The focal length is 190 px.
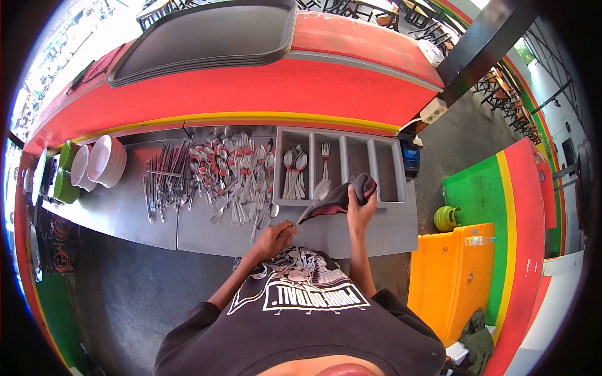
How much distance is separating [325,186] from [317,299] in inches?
11.27

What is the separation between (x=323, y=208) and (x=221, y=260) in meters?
1.206

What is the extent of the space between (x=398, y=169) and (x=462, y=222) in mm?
1468

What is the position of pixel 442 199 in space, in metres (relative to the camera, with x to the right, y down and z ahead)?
(1.606, 0.125, 1.711)

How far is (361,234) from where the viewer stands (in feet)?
1.464

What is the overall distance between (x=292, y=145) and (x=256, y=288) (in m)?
0.532

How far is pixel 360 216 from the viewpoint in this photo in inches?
17.75

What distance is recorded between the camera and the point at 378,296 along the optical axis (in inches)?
15.65

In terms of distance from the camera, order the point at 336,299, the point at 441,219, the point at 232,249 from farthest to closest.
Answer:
the point at 441,219
the point at 232,249
the point at 336,299

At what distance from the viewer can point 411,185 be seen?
2.517 ft

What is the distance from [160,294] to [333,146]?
181.6 centimetres

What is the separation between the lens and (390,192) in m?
0.711

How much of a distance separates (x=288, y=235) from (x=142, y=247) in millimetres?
1663

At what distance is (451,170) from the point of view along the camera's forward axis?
1.826m

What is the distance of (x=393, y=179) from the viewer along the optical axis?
2.355ft

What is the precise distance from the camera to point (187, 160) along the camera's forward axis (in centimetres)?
66.4

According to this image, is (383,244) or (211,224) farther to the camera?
(383,244)

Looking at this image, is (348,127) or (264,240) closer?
(264,240)

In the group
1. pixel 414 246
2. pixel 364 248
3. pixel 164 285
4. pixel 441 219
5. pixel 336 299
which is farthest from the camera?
pixel 441 219

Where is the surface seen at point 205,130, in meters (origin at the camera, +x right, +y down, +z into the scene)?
(-0.410, -0.257, 0.748)

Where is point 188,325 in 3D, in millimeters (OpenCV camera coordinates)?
(-184, 228, 218)

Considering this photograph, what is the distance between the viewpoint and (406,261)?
1.513 meters
